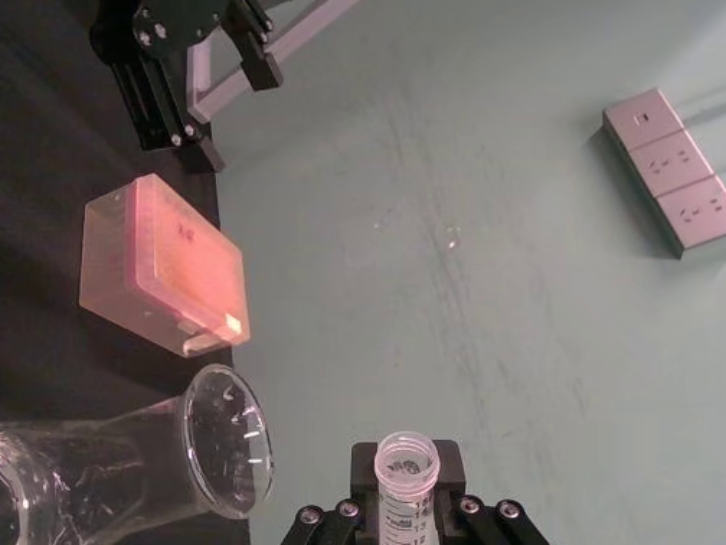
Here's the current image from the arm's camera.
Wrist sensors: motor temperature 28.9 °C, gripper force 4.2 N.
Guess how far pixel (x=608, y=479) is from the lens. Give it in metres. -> 0.66
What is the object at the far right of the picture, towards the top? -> It is a pinkish power strip with several sockets.
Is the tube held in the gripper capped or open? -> Open, with no cap on
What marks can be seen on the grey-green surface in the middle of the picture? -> It has dark, streaky scuff marks running across it.
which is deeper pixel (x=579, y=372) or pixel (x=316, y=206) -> pixel (x=316, y=206)
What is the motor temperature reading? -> 28.9 °C
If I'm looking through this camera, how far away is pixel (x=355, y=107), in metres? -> 1.01
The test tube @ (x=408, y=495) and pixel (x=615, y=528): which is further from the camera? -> pixel (x=615, y=528)
